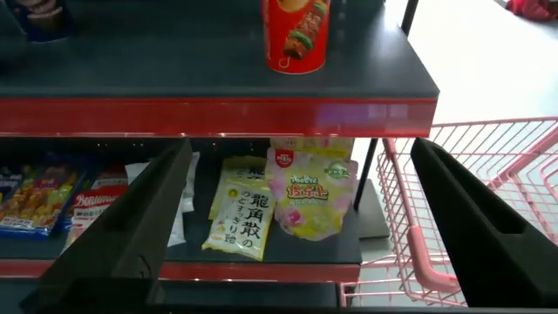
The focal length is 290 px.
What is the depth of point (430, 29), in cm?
251.3
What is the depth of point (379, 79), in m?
0.29
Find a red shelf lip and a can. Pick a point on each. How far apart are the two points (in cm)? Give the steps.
Red shelf lip: at (268, 117), depth ≈ 28.7 cm
Can: at (295, 17), depth ≈ 26.0 cm
Offset across the image ≈ 9.2 cm
Depth offset = 28.7 - 26.0 = 2.7 cm
Distance = √(offset across the image² + depth offset²) = √(9.2² + 2.7²) = 9.6 cm
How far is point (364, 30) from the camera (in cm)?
39.3
